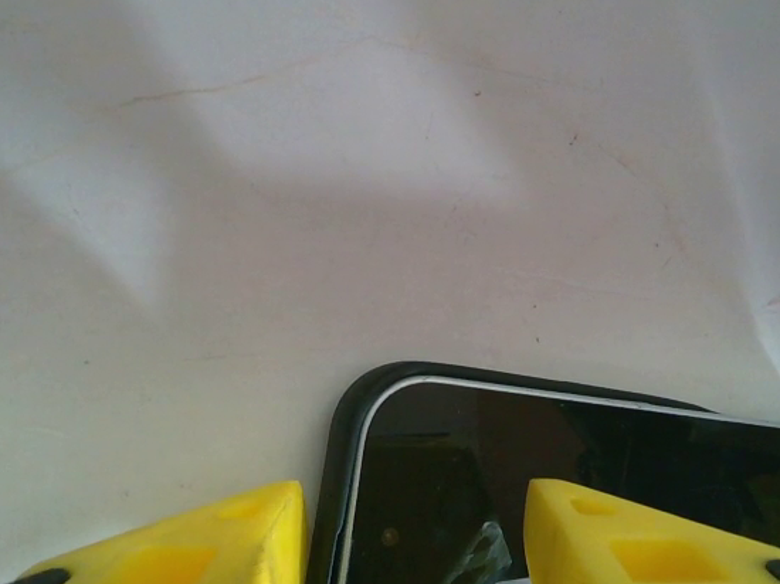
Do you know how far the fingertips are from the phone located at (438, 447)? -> 1.4 cm
